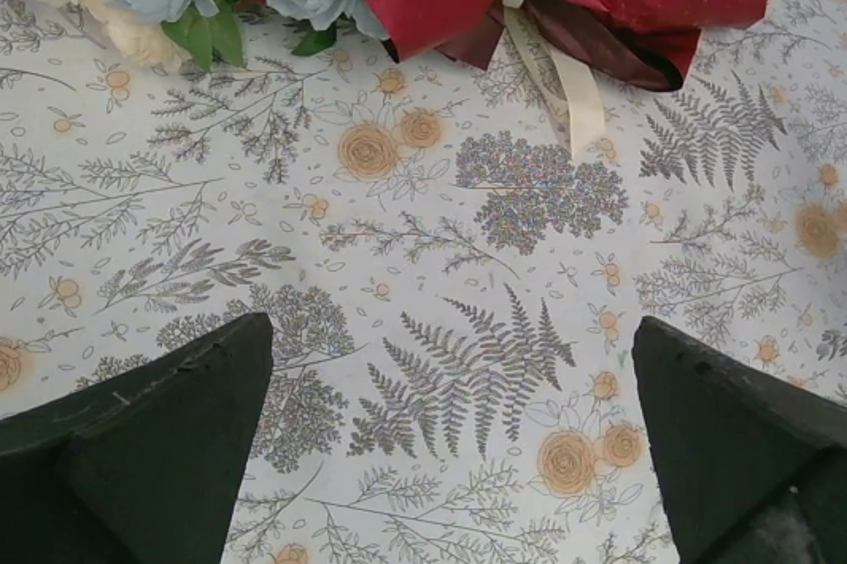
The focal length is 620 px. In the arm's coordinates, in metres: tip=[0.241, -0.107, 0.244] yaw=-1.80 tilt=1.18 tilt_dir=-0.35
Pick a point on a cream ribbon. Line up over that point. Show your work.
Cream ribbon: at (576, 104)
Where the gripper would land: (341, 391)
Offset right in the image: about 0.147 m
Offset up in the image: about 0.199 m
Image right, in the arm's axes = (cos(yaw), sin(yaw)) = (cos(-1.80), sin(-1.80)) = (-0.227, -0.974)
Image up, in the arm's axes = (-sin(yaw), cos(yaw)) = (0.974, -0.227)
Move = offset right * image right + offset up * image up = 0.147 * (-0.227, -0.974) + 0.199 * (0.974, -0.227) = (0.160, -0.188) m
Goal = tip + move = (0.241, -0.107) + (0.160, -0.188) = (0.401, -0.295) m
Distance to move = sqrt(0.160^2 + (-0.188)^2) = 0.247 m
Lined up before the move (within 0.02 m)? 0.247 >= 0.02, so no
